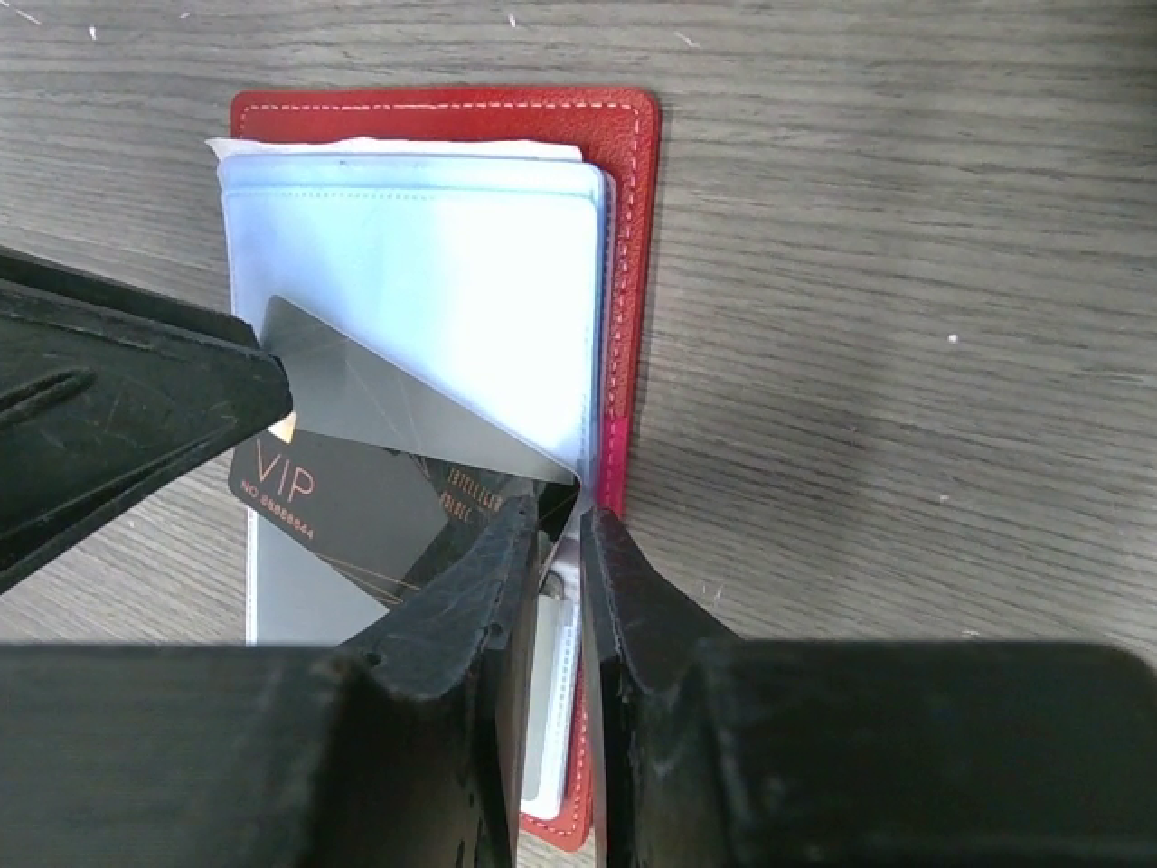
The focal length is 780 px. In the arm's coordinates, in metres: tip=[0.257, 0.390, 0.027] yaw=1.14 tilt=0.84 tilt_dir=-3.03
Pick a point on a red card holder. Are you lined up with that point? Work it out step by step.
Red card holder: pixel (602, 118)
Where the gripper would land if lowered straight down: (566, 520)
Error right in the picture: about 0.006 m
Error up in the picture: about 0.074 m
Picture right, in the arm's axes = (cos(yaw), sin(yaw)) = (cos(1.14), sin(1.14)) = (0.418, 0.909)
Picture up, in the arm's axes = (-sin(yaw), cos(yaw)) = (-0.909, 0.418)
Move = error right * picture right + error up * picture up = 0.006 * (0.418, 0.909) + 0.074 * (-0.909, 0.418) = (-0.065, 0.036) m
Target = tip + move = (0.257, 0.390) + (-0.065, 0.036) = (0.192, 0.426) m
Distance to move = sqrt((-0.065)^2 + 0.036^2) = 0.074 m
Lined up (within 0.02 m)? 0.074 >= 0.02, so no
